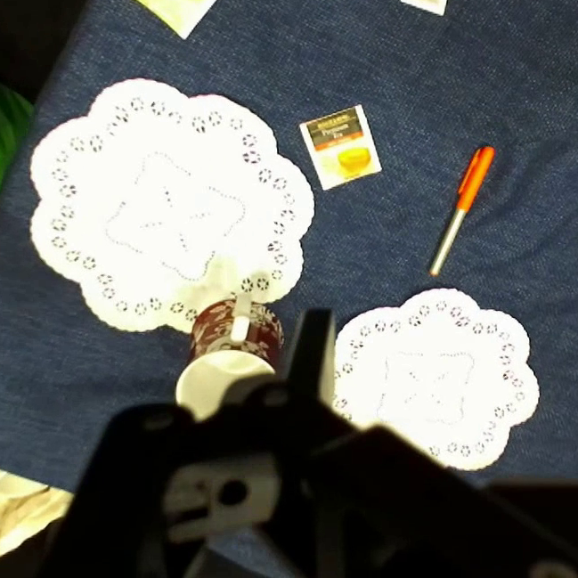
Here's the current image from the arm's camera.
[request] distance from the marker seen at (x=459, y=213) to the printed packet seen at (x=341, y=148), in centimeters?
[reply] 13.1 centimeters
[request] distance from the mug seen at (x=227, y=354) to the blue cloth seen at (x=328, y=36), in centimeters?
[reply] 28.4 centimeters
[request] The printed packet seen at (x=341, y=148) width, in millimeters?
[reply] 57 millimeters
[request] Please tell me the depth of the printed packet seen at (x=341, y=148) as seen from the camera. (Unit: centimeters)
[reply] 58.7 centimeters
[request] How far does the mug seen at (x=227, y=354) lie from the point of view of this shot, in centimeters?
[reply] 56.5 centimeters
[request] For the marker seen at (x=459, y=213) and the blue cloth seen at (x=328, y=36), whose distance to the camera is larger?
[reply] The marker
